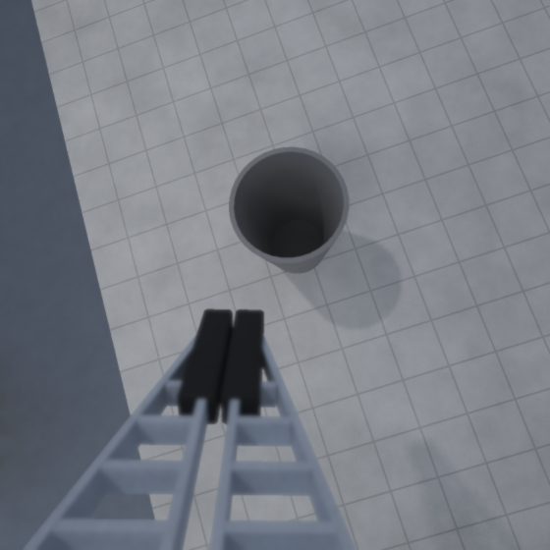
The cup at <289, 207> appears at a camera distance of 30.1 cm.
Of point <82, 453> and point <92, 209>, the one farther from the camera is point <82, 453>.
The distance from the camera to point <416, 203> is 32.2 cm.
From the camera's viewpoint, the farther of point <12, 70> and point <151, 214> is point <12, 70>.
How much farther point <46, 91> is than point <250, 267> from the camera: 98.4 cm.
